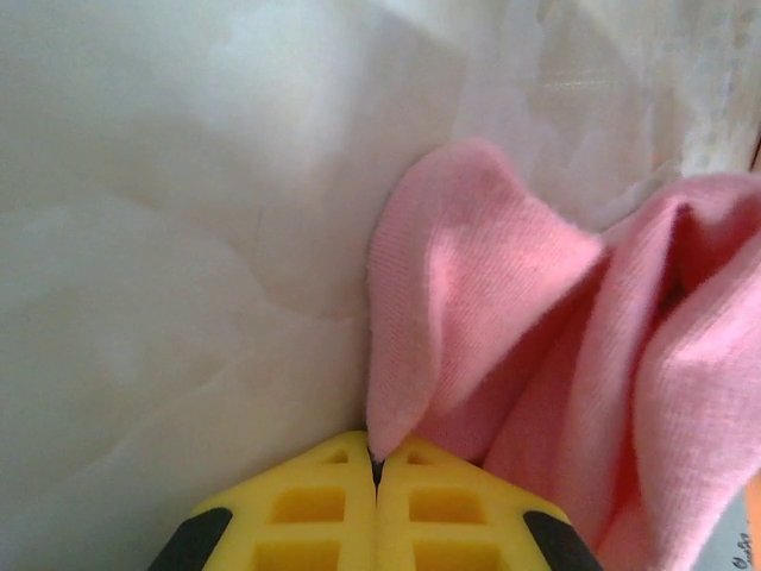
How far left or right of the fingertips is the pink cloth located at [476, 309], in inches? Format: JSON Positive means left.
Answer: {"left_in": -0.7}
